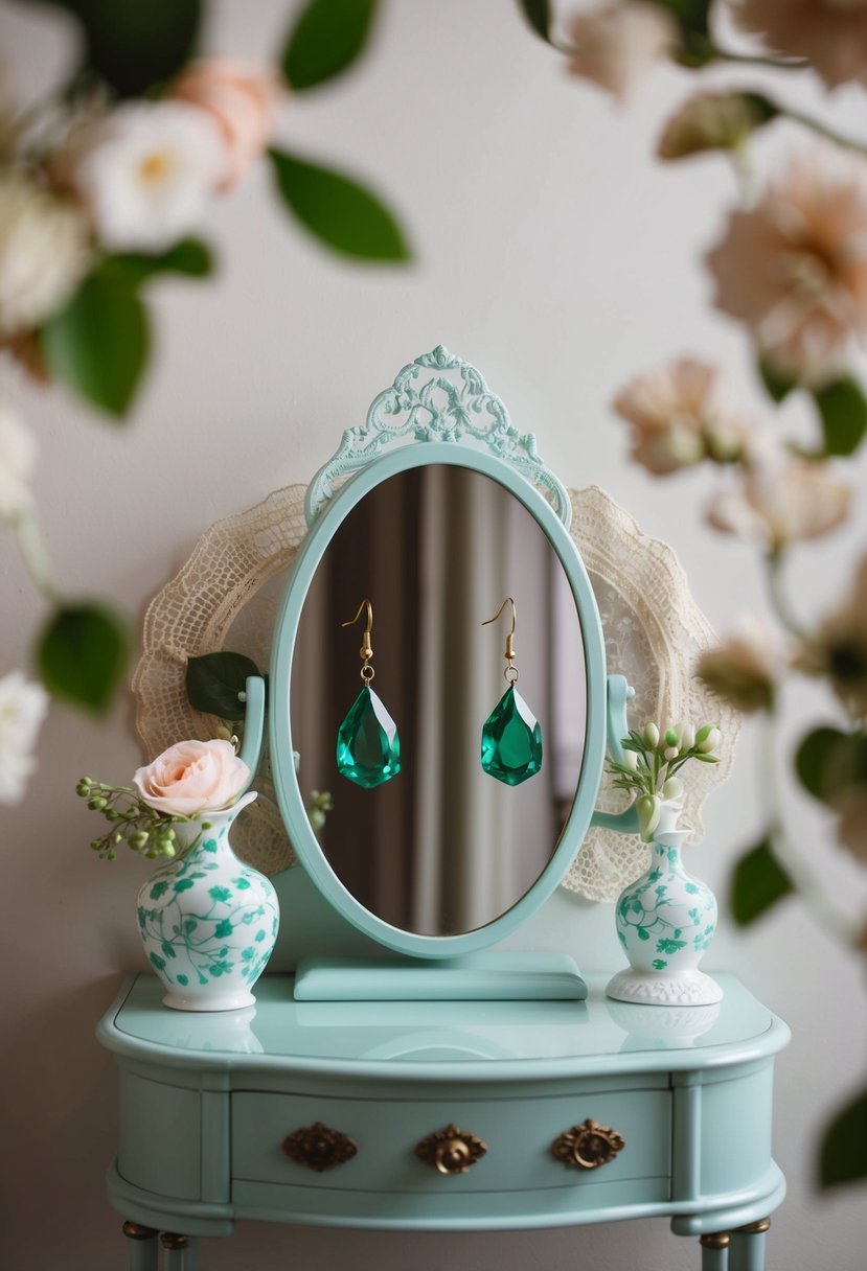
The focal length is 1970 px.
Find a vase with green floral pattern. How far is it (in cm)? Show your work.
Pixel: (207, 917)
Edges: (207, 1008), (210, 812)
Span in pixels = √((210 - 207)² + (1008 - 812)²) = 196 px
Real span ≈ 4.9 cm
Distance = focal length · real span / span in pixels = 1970 · 4.9 / 196 = 49.2 cm
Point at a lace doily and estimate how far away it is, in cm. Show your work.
Pixel: (249, 618)
Edges: (147, 633), (732, 715)
Span in pixels = √((732 - 147)² + (715 - 633)²) = 591 px
Real span ≈ 16.2 cm
Distance = focal length · real span / span in pixels = 1970 · 16.2 / 591 = 54.0 cm
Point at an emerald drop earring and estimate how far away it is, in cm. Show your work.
Pixel: (367, 725)
Edges: (365, 596), (367, 789)
Span in pixels = √((367 - 365)² + (789 - 596)²) = 193 px
Real span ≈ 5.1 cm
Distance = focal length · real span / span in pixels = 1970 · 5.1 / 193 = 52.1 cm
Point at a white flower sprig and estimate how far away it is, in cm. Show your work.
Pixel: (660, 765)
Edges: (635, 794), (706, 723)
Span in pixels = √((706 - 635)² + (794 - 723)²) = 100 px
Real span ≈ 2.7 cm
Distance = focal length · real span / span in pixels = 1970 · 2.7 / 100 = 53.2 cm
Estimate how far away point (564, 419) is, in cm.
55.4
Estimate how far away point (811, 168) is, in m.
0.216
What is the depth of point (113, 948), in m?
0.543
